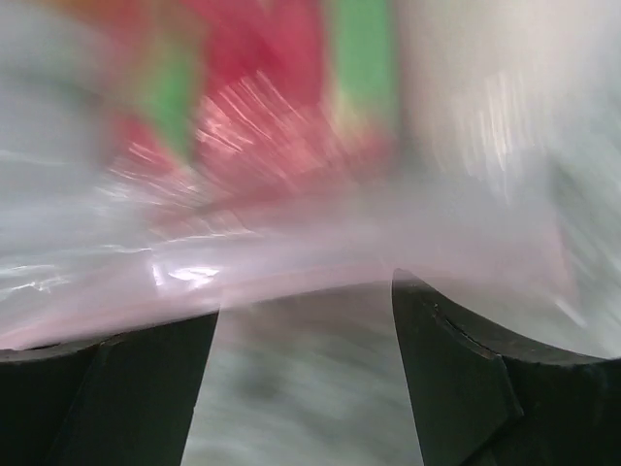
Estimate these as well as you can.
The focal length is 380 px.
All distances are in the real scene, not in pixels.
The straight-line distance between the spot at pixel column 345, row 361 and the spot at pixel column 518, row 175 is 11 cm.
The camera depth at the spot at pixel column 314, row 375 is 17 cm.
In camera coordinates, the spot at pixel column 393, row 61 has a depth of 18 cm.
Relative to the camera, the spot at pixel column 58, row 251 sits at a depth of 19 cm.
The spot at pixel column 393, row 61 lies at a distance from the spot at pixel column 544, row 78 of about 7 cm.
